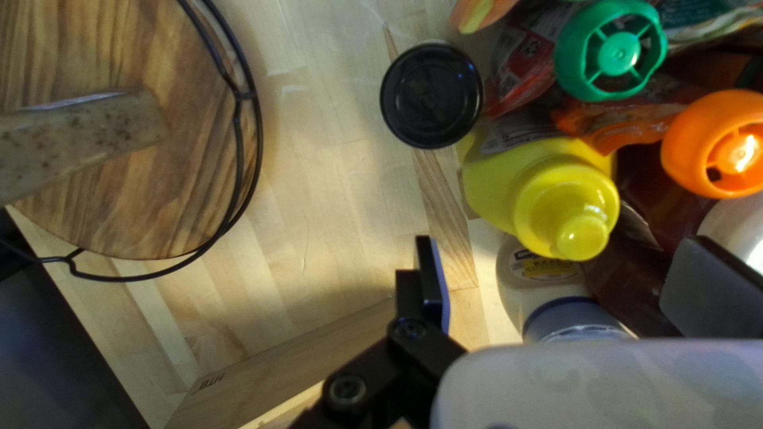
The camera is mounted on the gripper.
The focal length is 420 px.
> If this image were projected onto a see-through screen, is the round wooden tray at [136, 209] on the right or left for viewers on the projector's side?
left
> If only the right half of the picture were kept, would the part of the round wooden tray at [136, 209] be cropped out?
yes
